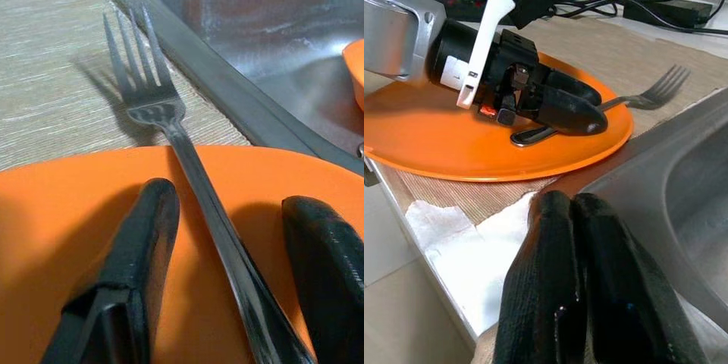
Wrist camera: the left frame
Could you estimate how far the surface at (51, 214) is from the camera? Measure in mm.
113
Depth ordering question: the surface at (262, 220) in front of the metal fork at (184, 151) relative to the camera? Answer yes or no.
Yes
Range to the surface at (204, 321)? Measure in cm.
8.6
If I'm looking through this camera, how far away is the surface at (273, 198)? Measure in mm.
112
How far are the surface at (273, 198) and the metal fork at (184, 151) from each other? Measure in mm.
41
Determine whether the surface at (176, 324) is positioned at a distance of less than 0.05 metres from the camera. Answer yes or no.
No
